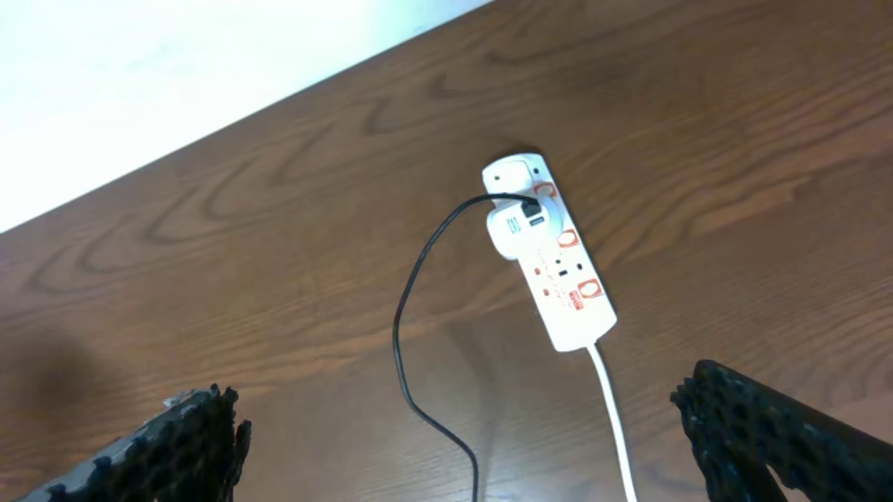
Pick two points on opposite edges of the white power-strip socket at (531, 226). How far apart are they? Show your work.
Real span ≈ 20.8 cm
Endpoints: (500, 161), (588, 345)
Span in the image = √((588 - 500)² + (345 - 161)²) = 204 px
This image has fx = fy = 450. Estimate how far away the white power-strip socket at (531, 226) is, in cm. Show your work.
Depth = focal length × real span / span in the image = 450 × 20.8 / 204 = 45.9 cm
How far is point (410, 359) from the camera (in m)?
0.492
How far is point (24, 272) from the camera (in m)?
0.643
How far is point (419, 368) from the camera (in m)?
0.488
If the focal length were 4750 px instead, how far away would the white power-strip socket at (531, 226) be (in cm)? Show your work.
Depth = focal length × real span / span in the image = 4750 × 20.8 / 204 = 484.3 cm
